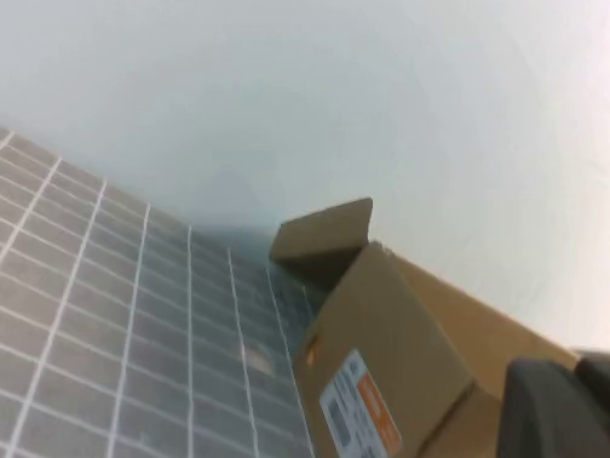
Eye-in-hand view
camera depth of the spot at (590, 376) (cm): 10
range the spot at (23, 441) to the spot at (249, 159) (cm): 44
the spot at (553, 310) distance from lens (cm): 88
